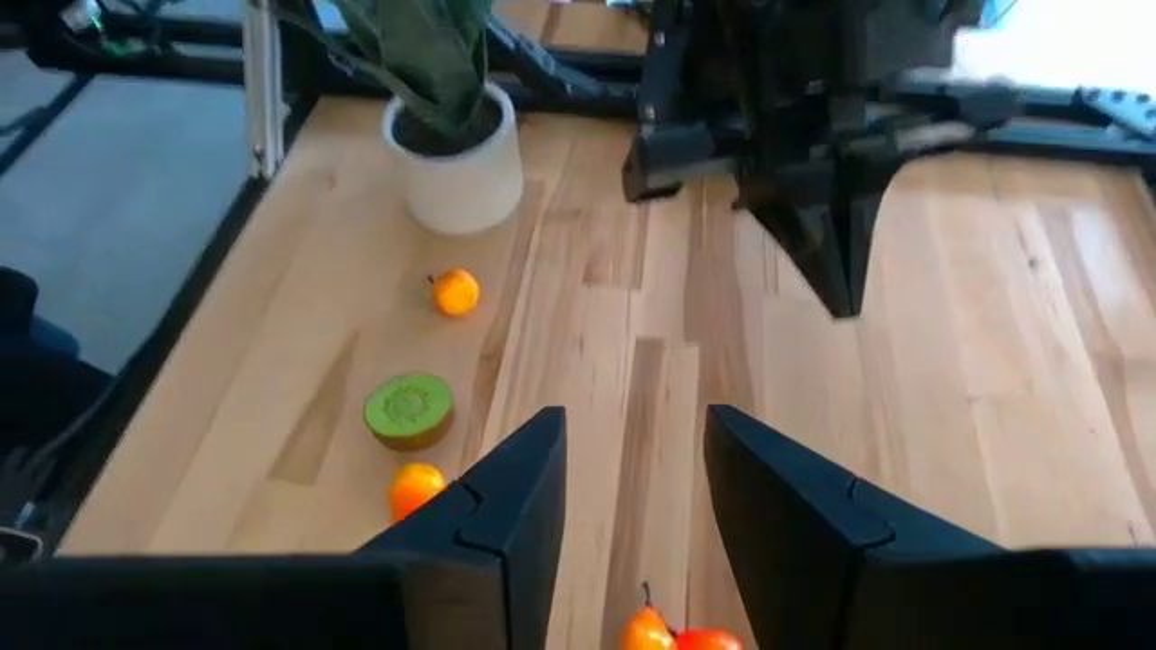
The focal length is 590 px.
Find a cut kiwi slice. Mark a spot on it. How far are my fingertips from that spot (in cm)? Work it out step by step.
Where the fingertips would meet: at (646, 425), depth: about 10.9 cm
Cut kiwi slice: at (410, 399), depth: about 35.3 cm
Forward = object depth - fingertip depth = 35.3 - 10.9 = 24.4 cm
Right of the fingertips: about -11.9 cm
Down from the fingertips: about 2.6 cm
Distance = sqrt(forward^2 + right^2 + down^2) = sqrt(24.4^2 + (-11.9)^2 + 2.6^2) = 27.3 cm
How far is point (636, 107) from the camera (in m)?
0.517
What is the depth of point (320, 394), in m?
0.388
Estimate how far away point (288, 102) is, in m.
0.531
